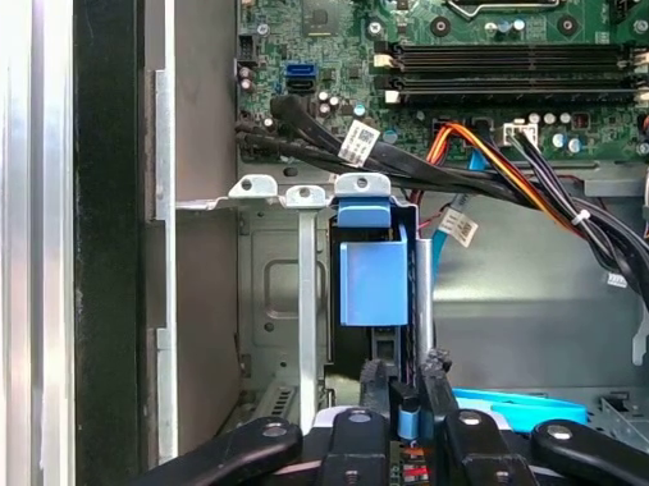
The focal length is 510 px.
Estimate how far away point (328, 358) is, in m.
0.167
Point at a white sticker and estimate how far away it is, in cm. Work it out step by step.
Location: (360, 140)
Edge pixels: (348, 163), (367, 126)
Apparent span = sqrt((367 - 348)^2 + (163 - 126)^2) = 42 px
Actual span: about 1.9 cm
Depth = focal length * actual span / apparent span = 510 * 1.9 / 42 = 23.1 cm
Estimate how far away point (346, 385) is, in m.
0.167
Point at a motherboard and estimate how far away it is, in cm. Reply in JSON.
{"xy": [414, 0], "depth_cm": 30.0}
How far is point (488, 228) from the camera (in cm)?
31.7
